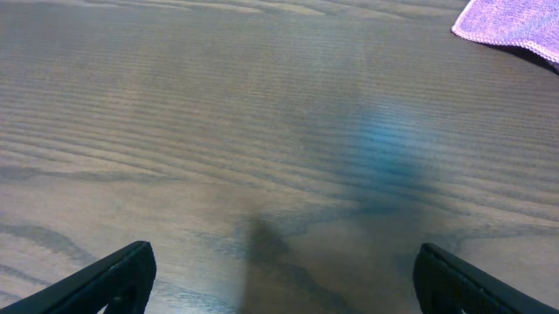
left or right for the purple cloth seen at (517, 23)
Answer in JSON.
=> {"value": "right"}
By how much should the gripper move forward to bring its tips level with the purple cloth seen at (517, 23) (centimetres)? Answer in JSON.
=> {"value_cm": 19.5}
